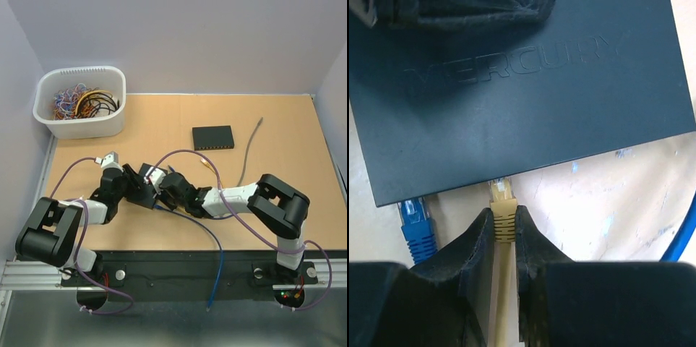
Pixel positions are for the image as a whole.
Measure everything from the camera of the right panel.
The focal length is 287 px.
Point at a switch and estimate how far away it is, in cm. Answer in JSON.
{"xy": [514, 94], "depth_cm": 13.0}
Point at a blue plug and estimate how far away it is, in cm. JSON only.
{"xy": [416, 220], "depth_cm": 13.8}
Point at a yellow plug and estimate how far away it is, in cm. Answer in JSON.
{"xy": [501, 197], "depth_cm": 14.2}
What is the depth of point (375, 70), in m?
0.12
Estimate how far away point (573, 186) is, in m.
0.16
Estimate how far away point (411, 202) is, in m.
0.14
